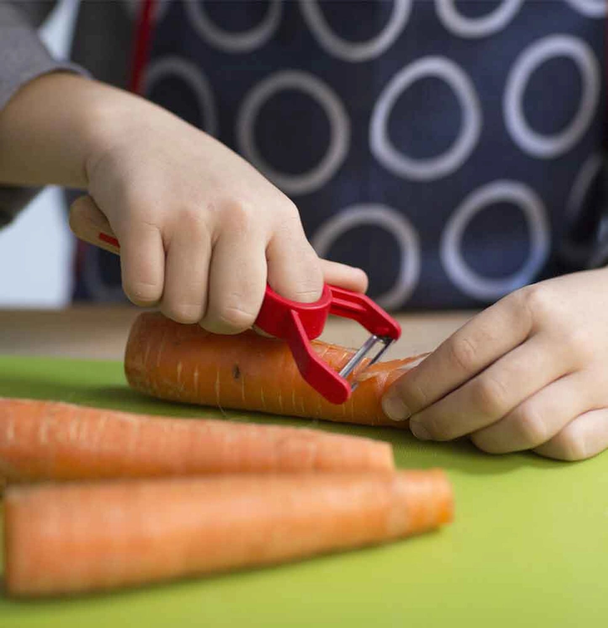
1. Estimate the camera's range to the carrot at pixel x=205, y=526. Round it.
~16 inches
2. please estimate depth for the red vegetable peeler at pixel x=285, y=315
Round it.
~19 inches
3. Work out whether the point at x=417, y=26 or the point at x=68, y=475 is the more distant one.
The point at x=417, y=26
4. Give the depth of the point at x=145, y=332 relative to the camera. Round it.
~22 inches
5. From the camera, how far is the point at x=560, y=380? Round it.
~19 inches
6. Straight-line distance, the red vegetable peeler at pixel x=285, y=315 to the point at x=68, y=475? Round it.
~4 inches
